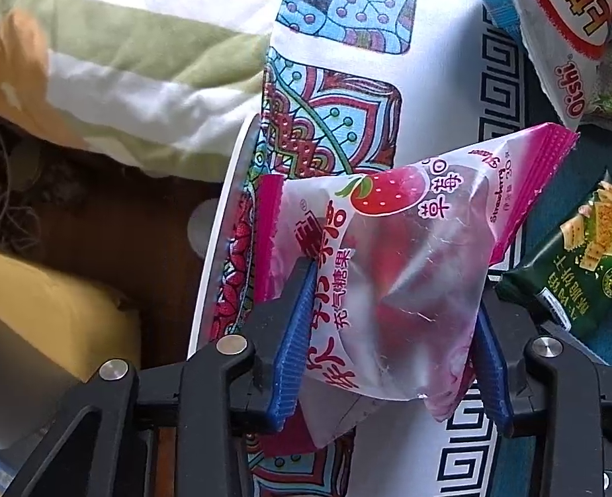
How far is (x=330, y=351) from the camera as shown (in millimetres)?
114

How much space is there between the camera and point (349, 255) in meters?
0.107

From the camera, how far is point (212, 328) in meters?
0.137

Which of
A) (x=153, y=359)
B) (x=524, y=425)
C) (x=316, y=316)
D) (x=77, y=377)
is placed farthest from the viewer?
(x=153, y=359)

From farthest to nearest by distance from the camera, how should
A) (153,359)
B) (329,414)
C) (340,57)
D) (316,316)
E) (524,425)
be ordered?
(153,359)
(340,57)
(329,414)
(316,316)
(524,425)

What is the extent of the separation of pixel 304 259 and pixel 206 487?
0.241 ft

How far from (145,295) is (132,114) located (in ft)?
1.740

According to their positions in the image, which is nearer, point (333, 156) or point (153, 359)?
point (333, 156)

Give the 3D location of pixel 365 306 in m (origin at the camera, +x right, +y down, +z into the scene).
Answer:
(0.015, 0.015, 0.105)

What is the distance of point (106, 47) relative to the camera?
1.304 ft

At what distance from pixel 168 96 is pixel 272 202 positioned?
350 millimetres

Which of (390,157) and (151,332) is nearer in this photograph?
(390,157)

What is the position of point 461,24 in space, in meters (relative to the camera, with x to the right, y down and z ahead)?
(0.080, -0.118, 0.180)

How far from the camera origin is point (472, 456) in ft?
0.518

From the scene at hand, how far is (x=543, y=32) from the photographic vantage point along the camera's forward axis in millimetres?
120

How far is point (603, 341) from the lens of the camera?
16.5cm

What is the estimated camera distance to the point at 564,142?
9.0 cm

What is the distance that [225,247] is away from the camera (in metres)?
0.138

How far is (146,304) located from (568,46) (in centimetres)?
89.6

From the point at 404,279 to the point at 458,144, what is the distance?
103 millimetres

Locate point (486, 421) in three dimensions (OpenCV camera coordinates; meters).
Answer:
(0.076, 0.082, 0.160)

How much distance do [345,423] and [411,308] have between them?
69 millimetres

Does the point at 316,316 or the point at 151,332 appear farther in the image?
the point at 151,332
